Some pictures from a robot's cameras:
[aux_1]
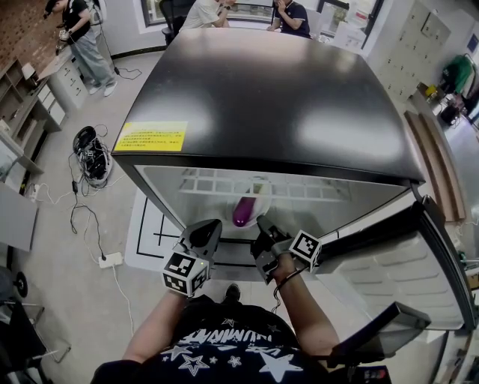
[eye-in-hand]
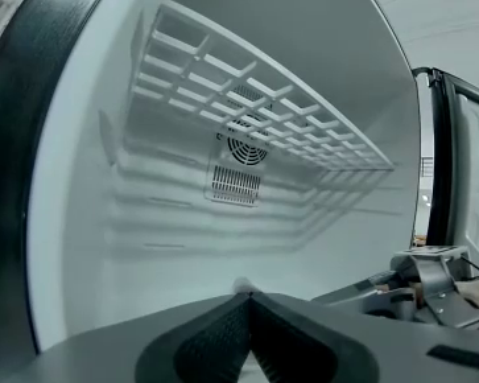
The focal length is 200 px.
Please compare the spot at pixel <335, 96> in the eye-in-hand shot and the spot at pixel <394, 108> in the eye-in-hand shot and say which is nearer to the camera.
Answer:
spot at pixel <394, 108> in the eye-in-hand shot
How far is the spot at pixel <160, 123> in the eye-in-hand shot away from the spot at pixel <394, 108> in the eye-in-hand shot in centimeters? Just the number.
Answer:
37.3
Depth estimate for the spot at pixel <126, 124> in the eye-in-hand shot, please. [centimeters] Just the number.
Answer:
21.1
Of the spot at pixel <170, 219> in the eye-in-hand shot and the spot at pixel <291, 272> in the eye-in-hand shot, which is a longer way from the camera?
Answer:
spot at pixel <291, 272> in the eye-in-hand shot
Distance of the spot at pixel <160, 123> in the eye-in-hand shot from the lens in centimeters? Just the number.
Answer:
23.5
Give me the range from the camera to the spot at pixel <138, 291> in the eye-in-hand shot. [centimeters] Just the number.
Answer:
23.0
